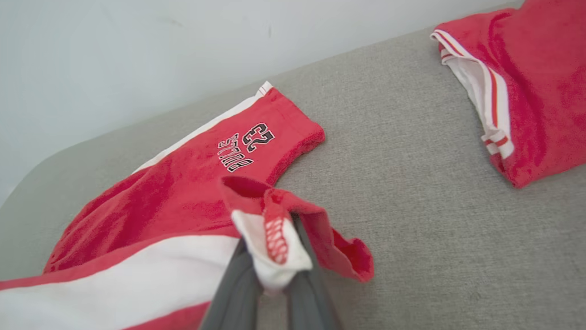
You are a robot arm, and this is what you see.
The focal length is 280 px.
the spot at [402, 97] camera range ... 27.3 centimeters
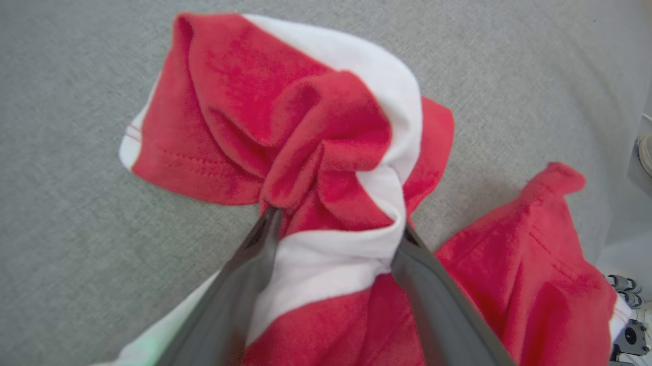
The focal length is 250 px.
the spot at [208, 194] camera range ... 10.0 centimeters
